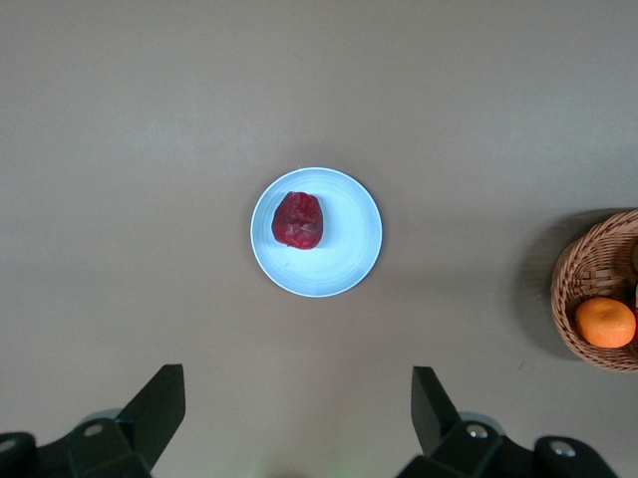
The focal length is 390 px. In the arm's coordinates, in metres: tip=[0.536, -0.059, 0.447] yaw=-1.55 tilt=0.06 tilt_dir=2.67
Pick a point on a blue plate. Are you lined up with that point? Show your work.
Blue plate: pixel (350, 260)
Spot straight below the gripper: (324, 242)
Error right in the picture: about 0.040 m
Error up in the picture: about -0.029 m
Picture right, in the arm's axes = (cos(yaw), sin(yaw)) = (cos(-1.55), sin(-1.55)) = (0.021, -1.000)
Picture up, in the arm's axes = (-sin(yaw), cos(yaw)) = (1.000, 0.021)
Move = error right * picture right + error up * picture up = 0.040 * (0.021, -1.000) + (-0.029) * (1.000, 0.021) = (-0.028, -0.041) m
Goal = tip + move = (0.536, -0.059) + (-0.028, -0.041) = (0.508, -0.100) m
Distance to move = sqrt((-0.028)^2 + (-0.041)^2) = 0.050 m
Lined up (within 0.02 m)? 0.050 >= 0.02, so no
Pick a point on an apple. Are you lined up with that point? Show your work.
Apple: pixel (299, 220)
Spot straight below the gripper: (324, 242)
Error right in the picture: about -0.030 m
Error up in the picture: about 0.041 m
Picture right, in the arm's axes = (cos(yaw), sin(yaw)) = (cos(-1.55), sin(-1.55)) = (0.021, -1.000)
Picture up, in the arm's axes = (-sin(yaw), cos(yaw)) = (1.000, 0.021)
Move = error right * picture right + error up * picture up = -0.030 * (0.021, -1.000) + 0.041 * (1.000, 0.021) = (0.040, 0.031) m
Goal = tip + move = (0.536, -0.059) + (0.040, 0.031) = (0.576, -0.028) m
Distance to move = sqrt(0.040^2 + 0.031^2) = 0.051 m
Lined up (within 0.02 m)? 0.051 >= 0.02, so no
